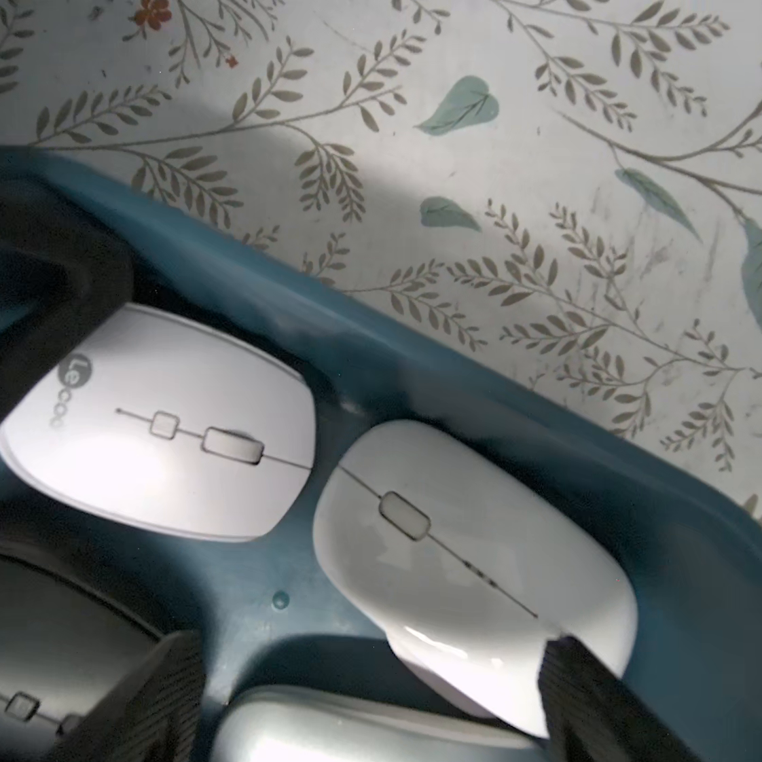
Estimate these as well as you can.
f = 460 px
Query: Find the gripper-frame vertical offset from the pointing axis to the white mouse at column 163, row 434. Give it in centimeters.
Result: It's 2.1 cm up.
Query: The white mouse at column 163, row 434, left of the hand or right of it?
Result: Left for the white mouse at column 163, row 434.
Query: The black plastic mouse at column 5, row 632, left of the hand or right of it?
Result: Left for the black plastic mouse at column 5, row 632.
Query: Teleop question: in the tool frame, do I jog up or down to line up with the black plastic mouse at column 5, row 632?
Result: It's down in the gripper's frame.
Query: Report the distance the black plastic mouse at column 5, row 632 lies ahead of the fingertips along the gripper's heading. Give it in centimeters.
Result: 2.6 cm ahead.
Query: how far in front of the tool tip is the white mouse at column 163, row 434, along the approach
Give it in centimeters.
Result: The white mouse at column 163, row 434: 5.0 cm.
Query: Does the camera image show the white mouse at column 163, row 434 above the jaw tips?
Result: Yes.
